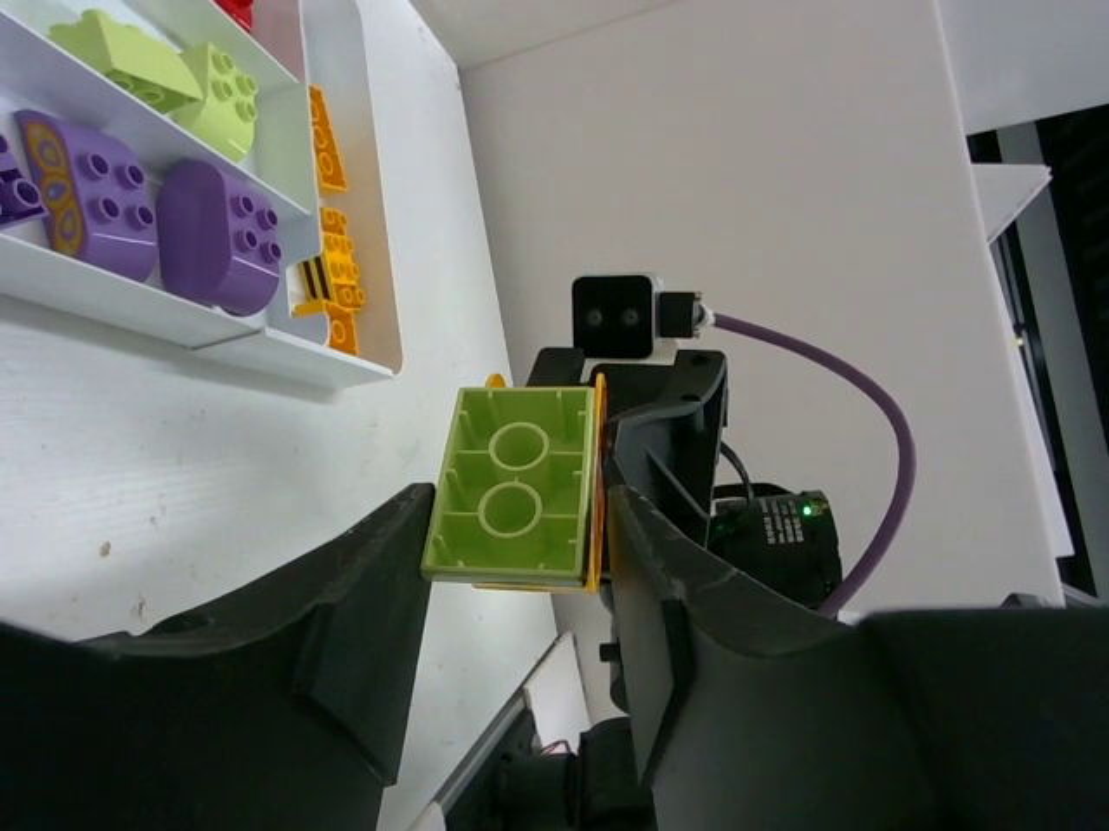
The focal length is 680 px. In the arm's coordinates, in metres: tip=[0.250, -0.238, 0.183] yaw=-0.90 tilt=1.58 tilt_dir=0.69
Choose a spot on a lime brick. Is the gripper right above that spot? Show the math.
Lime brick: pixel (512, 485)
Going straight down, the gripper lands at: (518, 501)
Error right in the picture ≈ 0.000 m
Error up in the picture ≈ 0.004 m
Picture right, in the arm's axes = (cos(yaw), sin(yaw)) = (cos(-0.90), sin(-0.90)) = (0.622, -0.783)
Picture up, in the arm's axes = (-sin(yaw), cos(yaw)) = (0.783, 0.622)
Move = error right · picture right + error up · picture up = 0.000 · (0.622, -0.783) + 0.004 · (0.783, 0.622) = (0.003, 0.002) m
New position = tip + move = (0.250, -0.238) + (0.003, 0.002) = (0.253, -0.236) m
Distance to move = √(0.003² + 0.002²) = 0.004 m
Lined up (within 0.02 m)? 0.004 < 0.02, so yes
